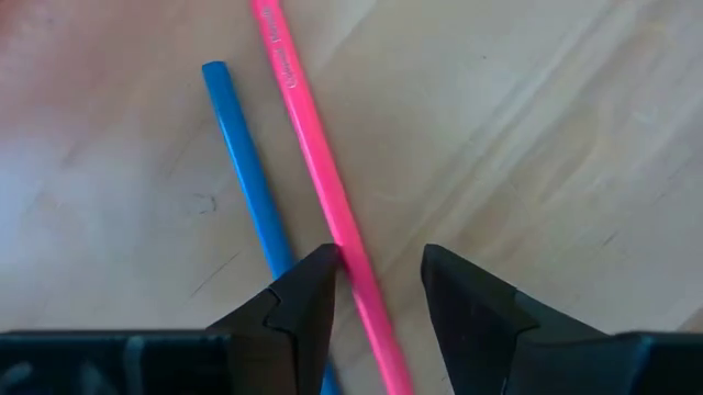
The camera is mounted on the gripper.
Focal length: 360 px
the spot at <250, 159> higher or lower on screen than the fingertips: Higher.
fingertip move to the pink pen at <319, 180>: Left: 2.1 cm / up: 2.4 cm / forward: 0.6 cm.
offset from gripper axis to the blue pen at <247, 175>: Left: 4.2 cm / up: 2.6 cm.
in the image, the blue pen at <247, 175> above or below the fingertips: Above.
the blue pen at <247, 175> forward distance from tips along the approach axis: 0.7 cm.
